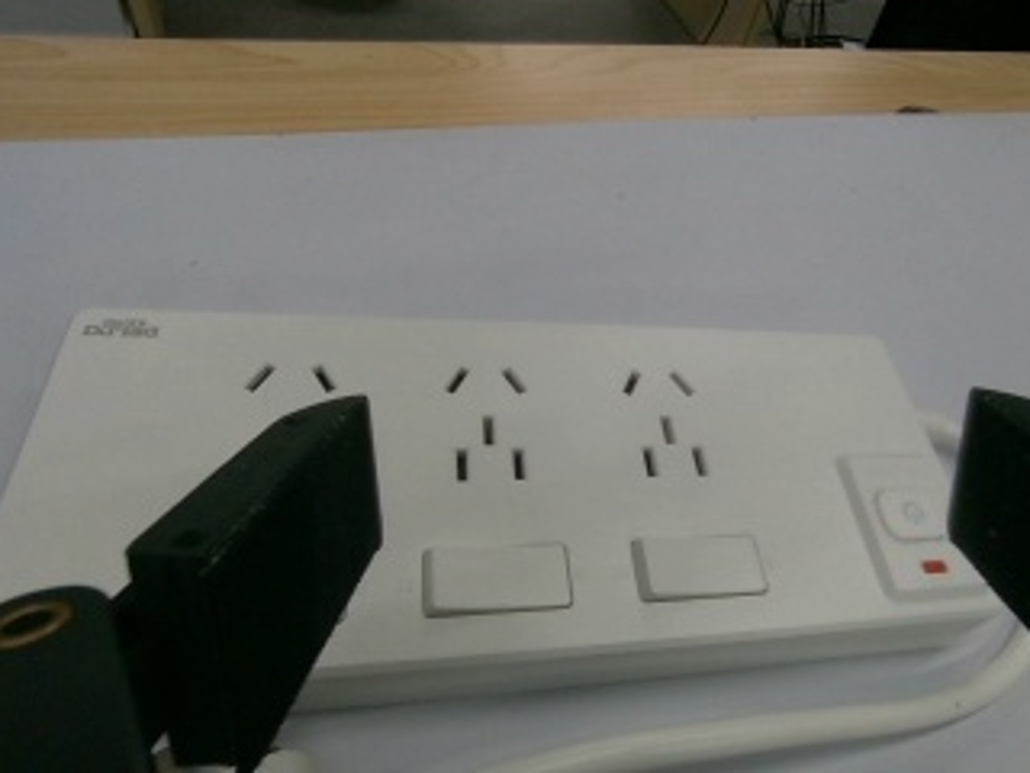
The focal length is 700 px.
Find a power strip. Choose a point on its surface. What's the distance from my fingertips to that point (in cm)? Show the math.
Where the fingertips would meet: pixel (652, 433), depth ~ 11.4 cm
Power strip: pixel (664, 491), depth ~ 16.2 cm
Ahead = object depth - fingertip depth = 16.2 - 11.4 = 4.8 cm
Right of the fingertips ~ 0.7 cm
Down from the fingertips ~ 1.7 cm
Total distance = sqrt(ahead**2 + right**2 + down**2) = sqrt(4.8**2 + 0.7**2 + 1.7**2) = 5.1 cm
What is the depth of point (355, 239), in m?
0.22
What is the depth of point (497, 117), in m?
0.31
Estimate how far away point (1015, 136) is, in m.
0.37
